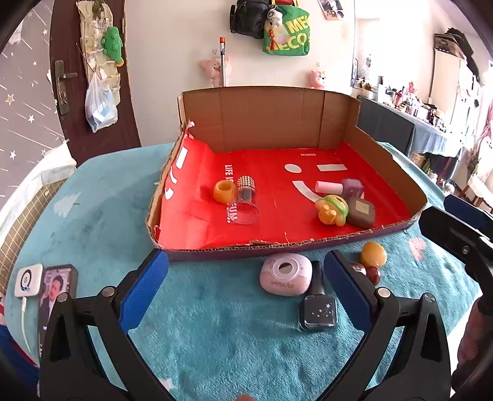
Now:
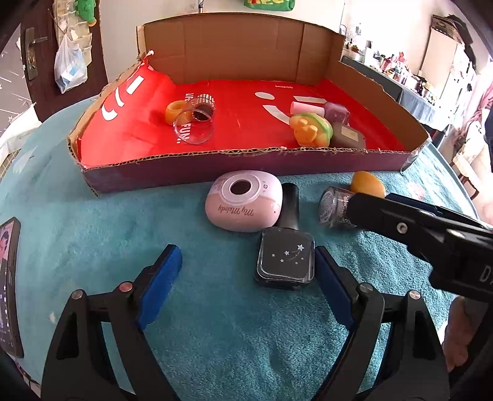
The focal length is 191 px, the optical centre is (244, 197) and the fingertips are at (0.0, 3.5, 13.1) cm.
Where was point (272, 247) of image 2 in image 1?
[311, 309]
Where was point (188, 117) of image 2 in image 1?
[234, 197]
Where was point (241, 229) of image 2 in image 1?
[285, 294]
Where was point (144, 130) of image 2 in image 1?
[199, 208]
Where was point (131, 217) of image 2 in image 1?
[199, 284]
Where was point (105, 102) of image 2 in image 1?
[165, 184]
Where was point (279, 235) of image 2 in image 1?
[314, 300]
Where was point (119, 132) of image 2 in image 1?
[179, 211]
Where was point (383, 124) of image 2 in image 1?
[392, 189]
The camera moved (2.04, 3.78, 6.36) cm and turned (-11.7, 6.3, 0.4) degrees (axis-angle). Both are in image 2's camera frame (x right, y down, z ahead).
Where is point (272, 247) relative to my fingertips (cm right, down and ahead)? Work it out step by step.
In image 1: (311, 309)
Lens distortion: too large to triangulate
Depth by eye: about 10.7 cm
Right of the camera = (x - centre x) * depth / focal length = (272 - 244) * 10.7 / 191 = 1.6 cm
Down from the camera = (y - centre y) * depth / focal length = (247 - 197) * 10.7 / 191 = 2.8 cm
From the fingertips = (right, down, depth) - fingertips = (1.6, 2.8, 10.7) - (0.0, 3.5, 13.1) = (1.6, -0.7, -2.4) cm
Would closing now pinch that exact spot? maybe
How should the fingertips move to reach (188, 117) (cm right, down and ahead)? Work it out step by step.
In image 1: (234, 197)
Lens distortion: too large to triangulate
Depth by eye: about 19.8 cm
Right of the camera: about -6.5 cm
Down from the camera: about -9.1 cm
From the fingertips = (right, down, depth) - fingertips = (-6.5, -9.1, 19.8) - (0.0, 3.5, 13.1) = (-6.5, -12.6, 6.7) cm
Would closing now pinch that exact spot? no
